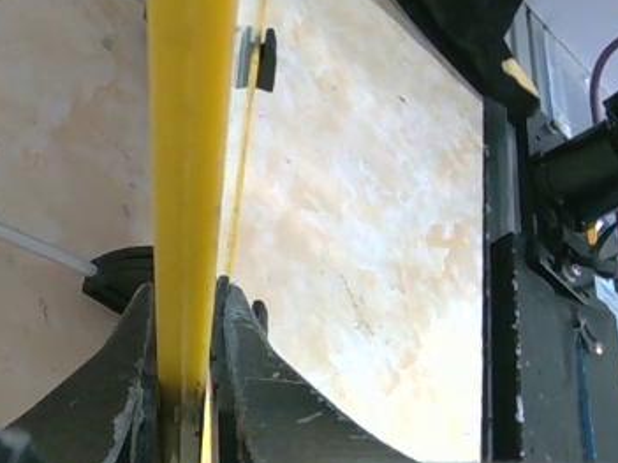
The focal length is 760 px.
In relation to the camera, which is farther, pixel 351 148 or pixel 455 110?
pixel 455 110

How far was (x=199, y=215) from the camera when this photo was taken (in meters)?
0.074

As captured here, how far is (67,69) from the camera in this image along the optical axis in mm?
304

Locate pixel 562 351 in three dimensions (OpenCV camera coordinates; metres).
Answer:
(0.154, 0.074, 0.505)

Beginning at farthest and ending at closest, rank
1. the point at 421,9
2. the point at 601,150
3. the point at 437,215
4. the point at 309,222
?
the point at 421,9 → the point at 601,150 → the point at 437,215 → the point at 309,222

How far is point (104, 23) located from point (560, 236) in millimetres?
366

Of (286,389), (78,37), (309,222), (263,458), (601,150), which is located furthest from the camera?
(601,150)

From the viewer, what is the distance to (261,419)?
90 mm

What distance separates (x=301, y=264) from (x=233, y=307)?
0.220 metres

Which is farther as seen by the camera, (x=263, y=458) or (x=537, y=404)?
(x=537, y=404)

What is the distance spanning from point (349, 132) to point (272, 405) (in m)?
0.366

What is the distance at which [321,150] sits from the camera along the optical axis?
421mm

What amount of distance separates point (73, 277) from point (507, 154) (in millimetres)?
419

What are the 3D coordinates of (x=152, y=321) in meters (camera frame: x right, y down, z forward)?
(-0.027, 0.015, 0.128)

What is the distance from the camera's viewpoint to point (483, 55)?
2.043 ft

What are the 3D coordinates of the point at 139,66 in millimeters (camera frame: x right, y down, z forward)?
(-78, -76, 339)

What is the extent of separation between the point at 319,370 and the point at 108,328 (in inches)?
4.19

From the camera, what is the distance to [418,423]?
36.9 centimetres

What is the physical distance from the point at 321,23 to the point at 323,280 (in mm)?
203

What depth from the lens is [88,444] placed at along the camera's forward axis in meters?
0.078

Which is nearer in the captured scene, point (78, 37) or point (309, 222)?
point (78, 37)

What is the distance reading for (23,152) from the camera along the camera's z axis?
0.879 feet

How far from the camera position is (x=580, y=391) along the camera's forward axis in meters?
0.494
